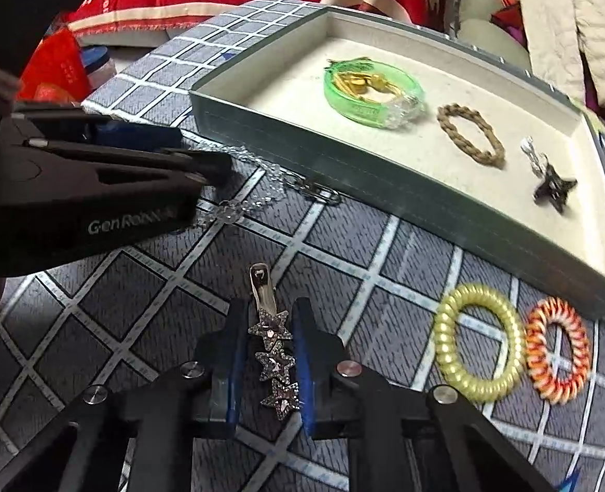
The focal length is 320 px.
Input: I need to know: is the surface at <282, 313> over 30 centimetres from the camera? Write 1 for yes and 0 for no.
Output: 0
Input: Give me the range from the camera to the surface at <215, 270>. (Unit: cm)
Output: approx. 14.6 centimetres
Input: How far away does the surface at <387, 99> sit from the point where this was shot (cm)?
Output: approx. 22.1 centimetres
